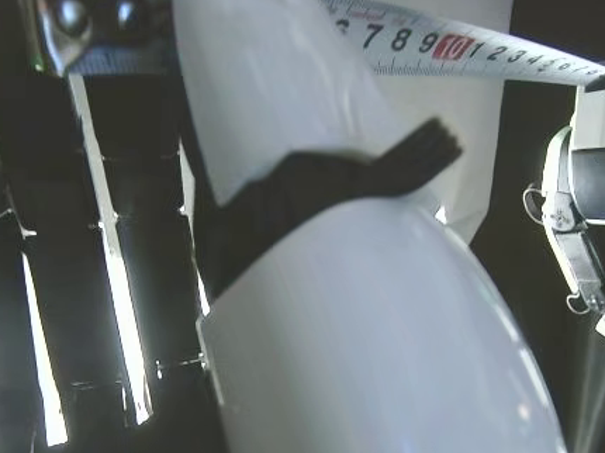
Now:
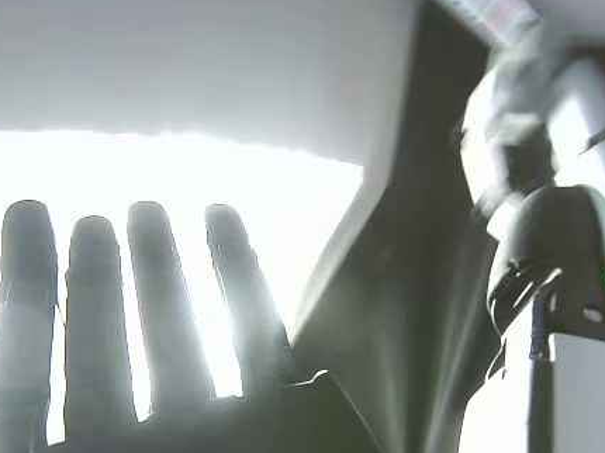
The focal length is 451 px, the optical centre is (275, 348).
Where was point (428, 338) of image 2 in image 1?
[561, 382]
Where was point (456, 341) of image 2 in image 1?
[600, 383]
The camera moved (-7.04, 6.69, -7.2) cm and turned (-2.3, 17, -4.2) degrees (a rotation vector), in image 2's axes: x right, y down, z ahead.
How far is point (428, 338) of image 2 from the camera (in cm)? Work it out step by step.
In image 1: (561, 382)
Lens distortion: too large to triangulate
Depth ~ 86.3 cm
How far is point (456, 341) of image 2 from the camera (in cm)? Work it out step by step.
In image 1: (600, 383)
Lens distortion: too large to triangulate
Depth ~ 86.3 cm
